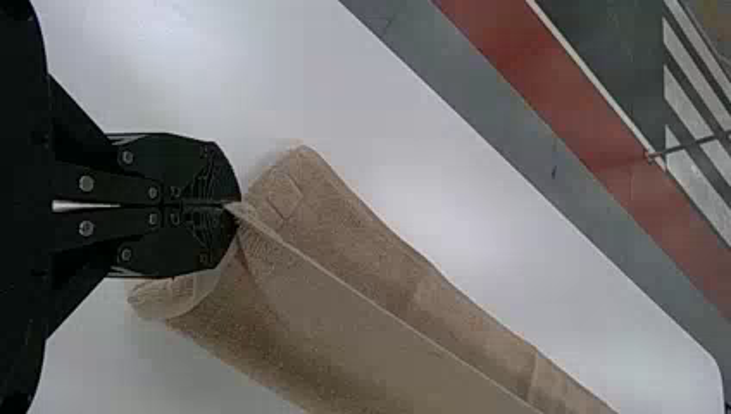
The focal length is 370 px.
**Question:** Between the surface at 623,75 and the surface at 524,321, which is at greater depth? Answer in JSON.
**Answer:** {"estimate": "surface at 623,75"}

**Question:** Depth to the surface at 652,78, please. Answer in metres. Answer in JSON.
**Answer:** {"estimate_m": 3.5}

**Question:** How much farther from the viewer is the surface at 597,88 than the surface at 219,133? Answer in metres. Answer in JSON.
**Answer:** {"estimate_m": 2.5}

